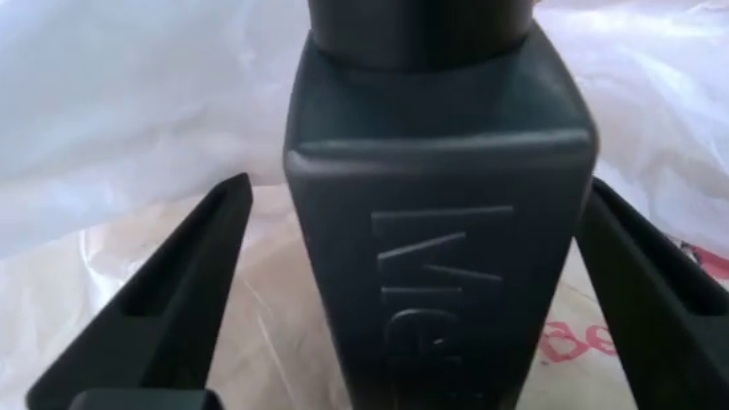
**Which has more distance from the camera: the point at [321, 405] or the point at [685, 96]?**
point at [685, 96]

**Quick one: depth of the point at [544, 405]? Use cm. Digits only.**
14.2

**Looking at this photo, what's the depth of the point at [36, 263]? Use cm. Digits only.**
21.1

**What is the depth value of the point at [589, 76]? Use cm. Digits only.**
17.1

**What's the camera depth reading for the point at [728, 183]? Use cm. Digits only.**
16.4

**If you stretched a string from the point at [685, 96] straight to the point at [589, 76], how long would it be? Use cm. Digits only.**
3.7

**Estimate how far from the lens the point at [118, 324] is. Use cm. Digits only.**
7.6

